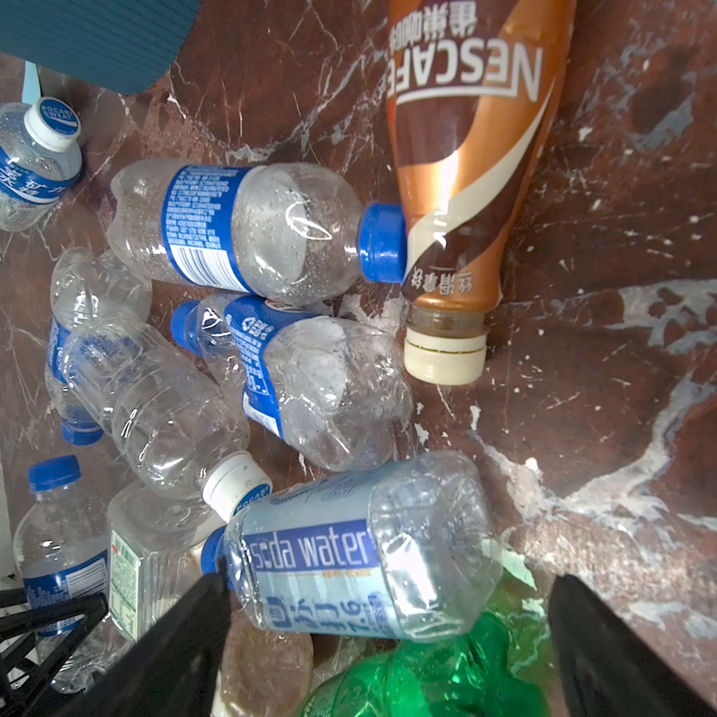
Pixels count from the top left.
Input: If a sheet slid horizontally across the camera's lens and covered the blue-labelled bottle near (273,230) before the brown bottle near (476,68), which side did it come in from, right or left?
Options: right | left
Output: left
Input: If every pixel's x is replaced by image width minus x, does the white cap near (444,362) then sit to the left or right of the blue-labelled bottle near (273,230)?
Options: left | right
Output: left
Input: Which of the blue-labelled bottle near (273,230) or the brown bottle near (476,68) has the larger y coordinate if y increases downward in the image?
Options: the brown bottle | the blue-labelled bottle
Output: the blue-labelled bottle
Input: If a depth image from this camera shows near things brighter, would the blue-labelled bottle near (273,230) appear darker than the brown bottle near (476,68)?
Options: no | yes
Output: yes
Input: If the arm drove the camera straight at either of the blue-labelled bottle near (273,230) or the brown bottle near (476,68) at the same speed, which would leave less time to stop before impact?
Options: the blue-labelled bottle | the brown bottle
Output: the brown bottle
